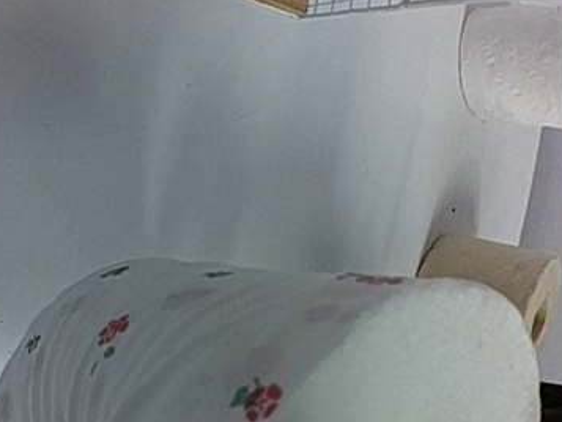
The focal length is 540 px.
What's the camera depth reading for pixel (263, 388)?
roughly 0.07 metres

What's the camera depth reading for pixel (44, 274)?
roughly 0.22 metres

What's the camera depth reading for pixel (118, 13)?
roughly 0.23 metres

